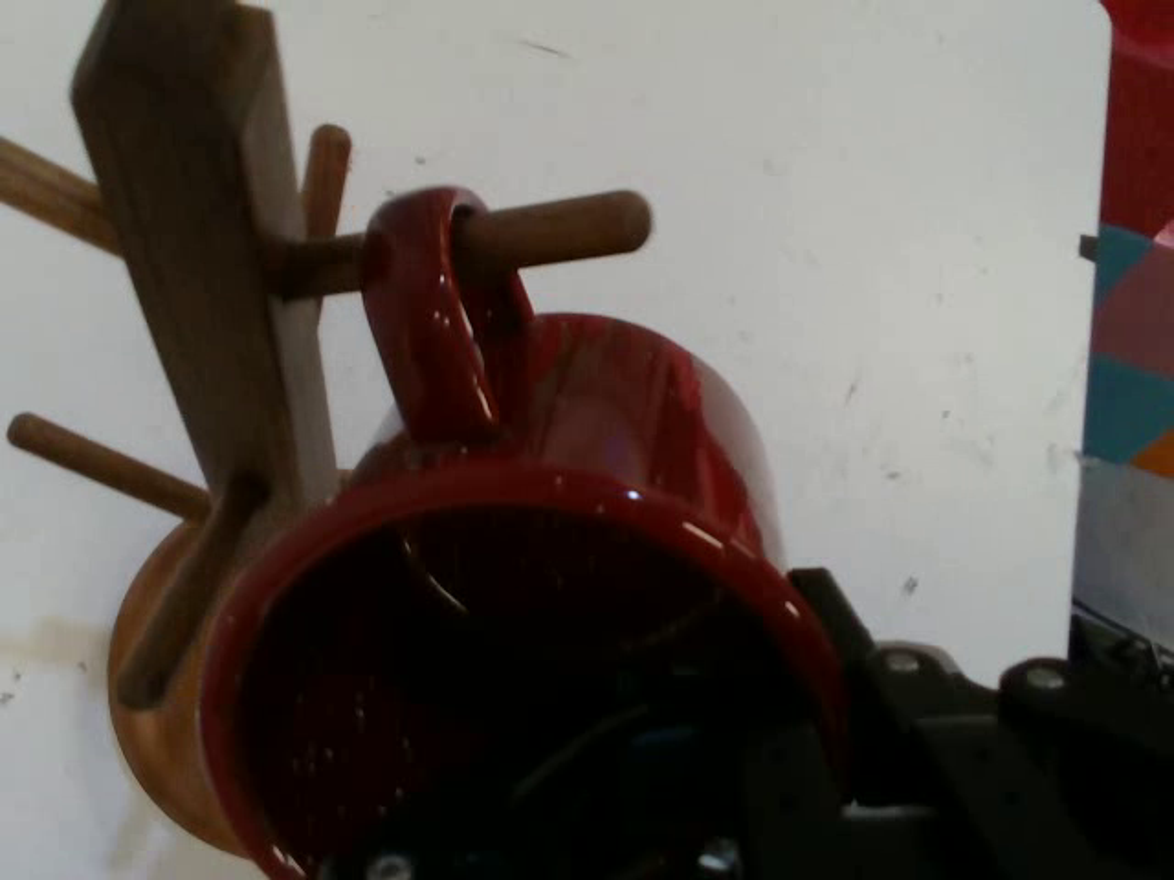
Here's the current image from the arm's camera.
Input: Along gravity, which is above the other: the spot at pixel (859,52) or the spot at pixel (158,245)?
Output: spot at pixel (158,245)
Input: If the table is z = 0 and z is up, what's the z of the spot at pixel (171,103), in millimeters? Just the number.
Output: 323
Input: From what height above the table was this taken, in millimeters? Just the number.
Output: 437
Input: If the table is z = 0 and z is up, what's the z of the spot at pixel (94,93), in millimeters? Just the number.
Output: 322
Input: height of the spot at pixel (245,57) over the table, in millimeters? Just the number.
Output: 323
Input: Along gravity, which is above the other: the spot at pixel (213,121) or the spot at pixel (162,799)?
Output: spot at pixel (213,121)
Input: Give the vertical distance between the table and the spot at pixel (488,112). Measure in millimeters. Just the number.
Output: 0
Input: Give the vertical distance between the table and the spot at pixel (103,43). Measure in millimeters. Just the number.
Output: 326
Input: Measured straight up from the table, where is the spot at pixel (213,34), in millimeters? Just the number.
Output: 326
